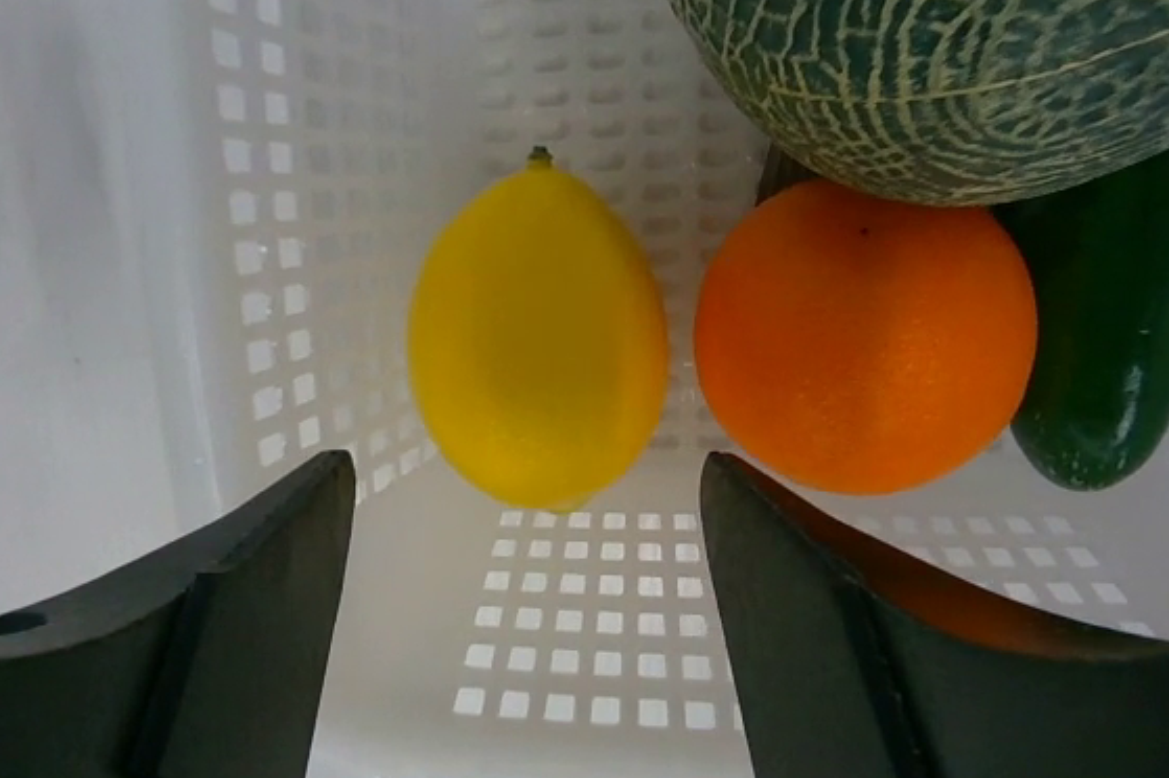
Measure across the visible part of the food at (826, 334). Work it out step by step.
Actual span ~ 7.2 cm
Edge pixels: (697, 311), (1028, 372)
Span in pixels = sqrt((1028 - 697)**2 + (372 - 311)**2) = 337 px
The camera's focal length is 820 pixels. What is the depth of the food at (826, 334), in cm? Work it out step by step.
Depth = focal length * actual span / span in pixels = 820 * 7.2 / 337 = 17.5 cm
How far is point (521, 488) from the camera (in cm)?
20.2
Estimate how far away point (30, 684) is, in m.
0.056
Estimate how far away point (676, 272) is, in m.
0.242
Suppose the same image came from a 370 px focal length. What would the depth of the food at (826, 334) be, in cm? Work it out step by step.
Depth = focal length * actual span / span in pixels = 370 * 7.2 / 337 = 7.9 cm
